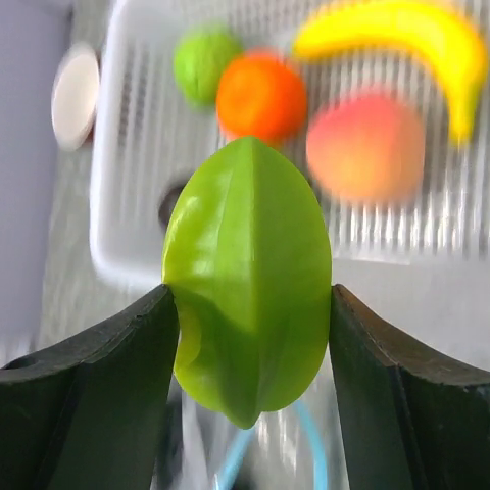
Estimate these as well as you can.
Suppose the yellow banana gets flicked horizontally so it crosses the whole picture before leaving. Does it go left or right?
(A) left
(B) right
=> (A) left
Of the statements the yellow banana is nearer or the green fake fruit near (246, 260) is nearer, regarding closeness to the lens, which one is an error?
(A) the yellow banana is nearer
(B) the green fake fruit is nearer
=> (A) the yellow banana is nearer
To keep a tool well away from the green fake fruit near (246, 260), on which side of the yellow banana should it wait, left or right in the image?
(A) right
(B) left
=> (A) right
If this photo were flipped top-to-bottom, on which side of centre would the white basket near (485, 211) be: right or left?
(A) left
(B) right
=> (B) right
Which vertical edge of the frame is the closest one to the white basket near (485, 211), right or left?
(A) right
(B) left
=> (A) right
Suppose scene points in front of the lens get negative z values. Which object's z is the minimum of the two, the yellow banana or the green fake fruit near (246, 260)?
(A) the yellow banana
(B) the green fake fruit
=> (A) the yellow banana
